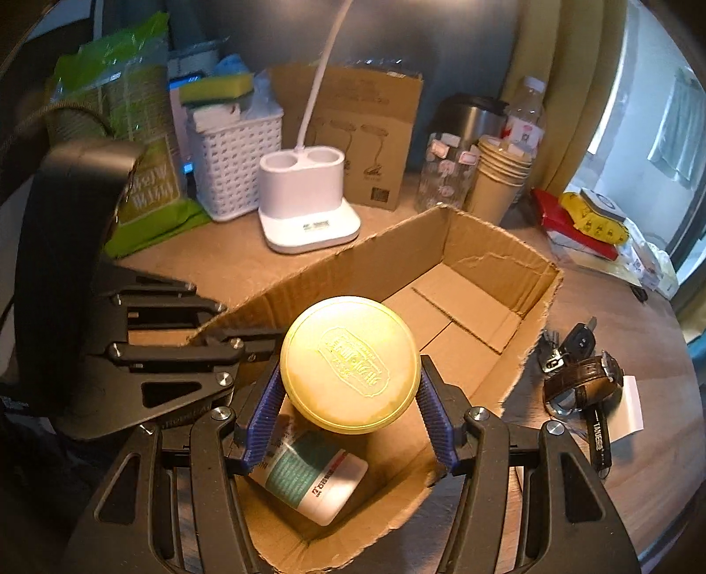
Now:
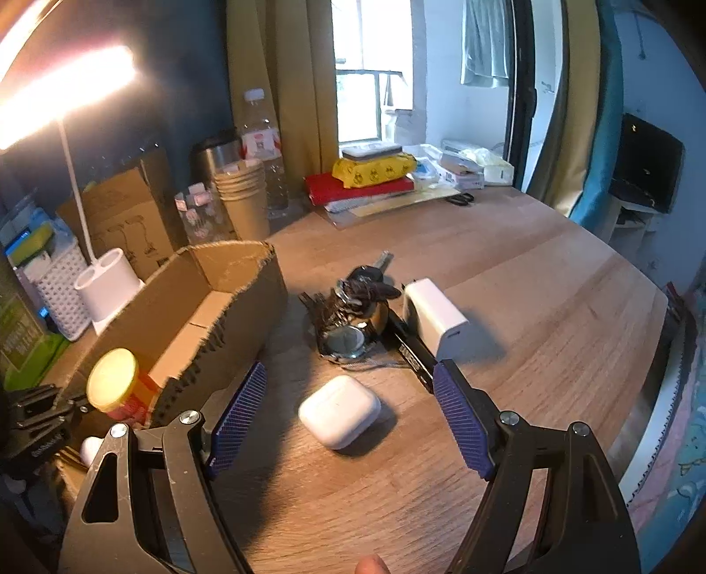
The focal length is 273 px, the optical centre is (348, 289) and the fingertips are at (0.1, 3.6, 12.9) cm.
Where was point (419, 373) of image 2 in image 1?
[596, 452]
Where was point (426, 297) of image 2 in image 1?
[631, 394]
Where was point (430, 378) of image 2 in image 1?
[602, 462]
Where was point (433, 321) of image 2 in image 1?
[629, 418]
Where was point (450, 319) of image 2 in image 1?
[637, 423]
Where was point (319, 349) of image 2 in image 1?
[547, 395]
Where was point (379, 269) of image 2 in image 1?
[592, 334]
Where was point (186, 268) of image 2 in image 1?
[438, 226]
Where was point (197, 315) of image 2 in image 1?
[424, 285]
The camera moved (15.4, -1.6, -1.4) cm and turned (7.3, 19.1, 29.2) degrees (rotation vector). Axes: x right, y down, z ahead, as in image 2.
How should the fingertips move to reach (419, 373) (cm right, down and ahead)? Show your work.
In image 1: (596, 452)
Lens distortion: too large to triangulate
Estimated depth: about 19.7 cm
Right of the camera: about 5.4 cm
Down from the camera: about 6.4 cm
Offset = (right, down, depth) - fingertips = (5.4, 6.4, 19.7) - (0.1, 3.6, 12.9) = (5.3, 2.8, 6.8) cm
Between the fingers? no
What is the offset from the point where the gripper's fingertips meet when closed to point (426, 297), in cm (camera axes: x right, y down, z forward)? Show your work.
In image 1: (631, 394)
Lens distortion: too large to triangulate
Estimated depth: about 21.1 cm
Right of the camera: about 6.2 cm
Down from the camera: about 0.7 cm
Offset = (right, down, depth) - fingertips = (6.2, 0.7, 21.1) - (0.1, 3.6, 12.9) = (6.1, -2.9, 8.2) cm
Between the fingers? no
